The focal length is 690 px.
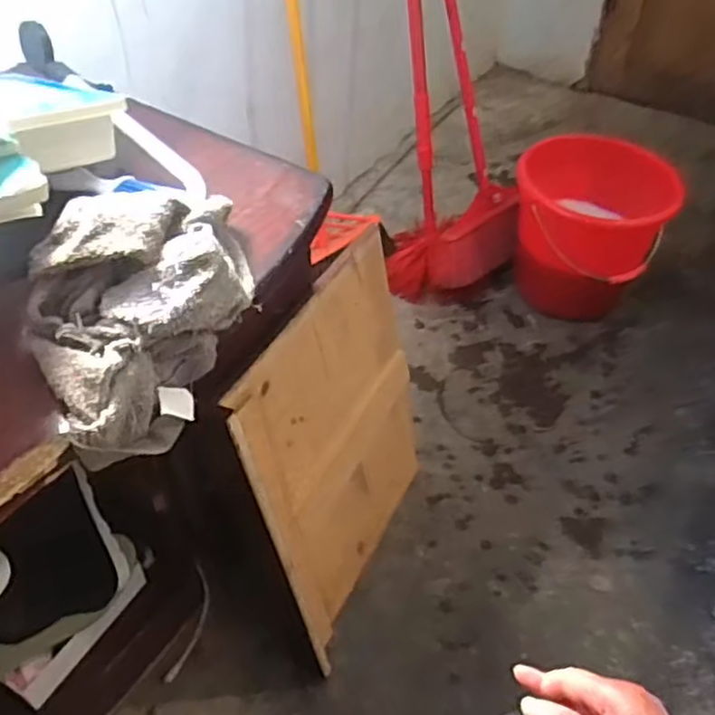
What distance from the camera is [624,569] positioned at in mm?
1041

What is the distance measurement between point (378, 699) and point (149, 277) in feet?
2.27

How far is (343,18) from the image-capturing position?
1379 millimetres

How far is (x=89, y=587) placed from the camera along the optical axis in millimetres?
739

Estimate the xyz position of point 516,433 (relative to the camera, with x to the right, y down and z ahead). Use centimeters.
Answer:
(28.0, 13.5, 121.4)

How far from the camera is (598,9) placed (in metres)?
1.95

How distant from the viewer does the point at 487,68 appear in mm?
2083

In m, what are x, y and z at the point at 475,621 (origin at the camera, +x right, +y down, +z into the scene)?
(0.174, 0.388, 1.013)

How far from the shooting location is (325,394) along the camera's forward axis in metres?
0.83

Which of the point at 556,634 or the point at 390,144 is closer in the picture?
the point at 556,634

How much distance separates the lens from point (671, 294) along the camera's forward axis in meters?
1.54

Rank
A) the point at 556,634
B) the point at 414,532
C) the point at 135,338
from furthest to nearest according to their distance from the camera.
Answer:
the point at 414,532
the point at 556,634
the point at 135,338

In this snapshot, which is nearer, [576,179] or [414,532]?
[414,532]

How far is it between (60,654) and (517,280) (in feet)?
3.52

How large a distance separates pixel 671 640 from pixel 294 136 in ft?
3.35

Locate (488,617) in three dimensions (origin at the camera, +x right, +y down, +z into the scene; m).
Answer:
(0.192, 0.382, 1.011)

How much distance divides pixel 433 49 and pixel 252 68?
665mm

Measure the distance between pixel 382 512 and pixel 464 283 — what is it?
0.58 m

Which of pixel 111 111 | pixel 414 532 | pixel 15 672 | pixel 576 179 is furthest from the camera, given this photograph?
pixel 576 179

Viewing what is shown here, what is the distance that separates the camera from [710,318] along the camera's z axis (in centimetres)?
144.7

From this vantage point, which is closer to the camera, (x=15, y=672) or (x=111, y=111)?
(x=111, y=111)

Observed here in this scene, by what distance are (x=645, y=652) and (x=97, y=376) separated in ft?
2.85

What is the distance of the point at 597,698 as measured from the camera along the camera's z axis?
1.382ft
